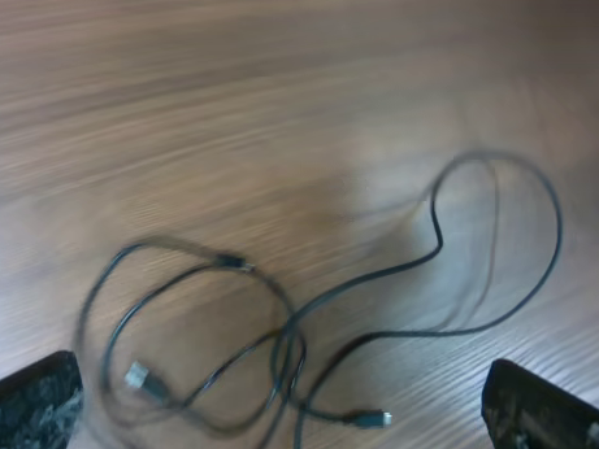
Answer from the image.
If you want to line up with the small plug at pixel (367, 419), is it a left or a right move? Right
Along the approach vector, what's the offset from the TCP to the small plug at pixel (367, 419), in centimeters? 15.8 cm
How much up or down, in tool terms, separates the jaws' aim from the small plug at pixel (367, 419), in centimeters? 20.6 cm down
